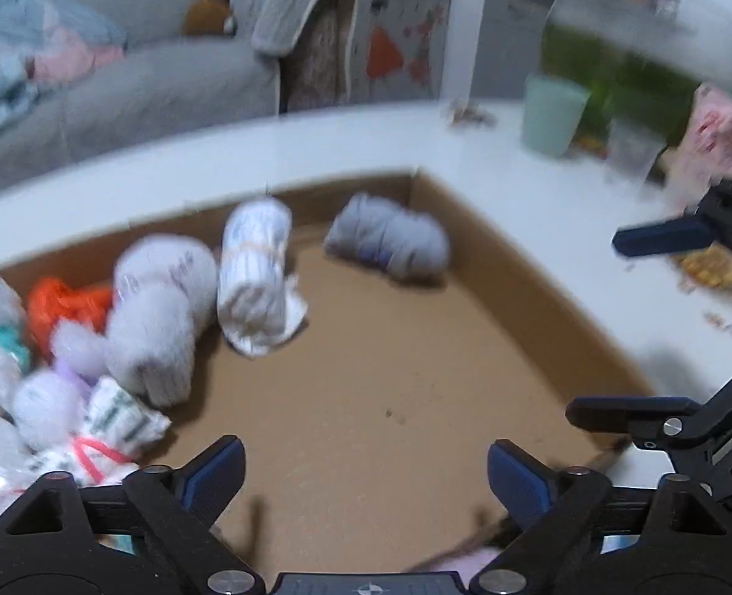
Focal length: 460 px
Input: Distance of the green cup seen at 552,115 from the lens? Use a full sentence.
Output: The green cup seen at 552,115 sits 0.440 m from the camera.
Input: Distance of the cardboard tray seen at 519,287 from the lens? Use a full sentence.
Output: The cardboard tray seen at 519,287 sits 0.230 m from the camera.
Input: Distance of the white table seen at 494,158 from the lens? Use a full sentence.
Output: The white table seen at 494,158 sits 0.453 m from the camera.
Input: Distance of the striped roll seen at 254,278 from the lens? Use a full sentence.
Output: The striped roll seen at 254,278 sits 0.212 m from the camera.
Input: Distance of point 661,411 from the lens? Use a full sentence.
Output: Point 661,411 sits 0.124 m from the camera.
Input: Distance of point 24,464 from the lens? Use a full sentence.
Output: Point 24,464 sits 0.137 m from the camera.
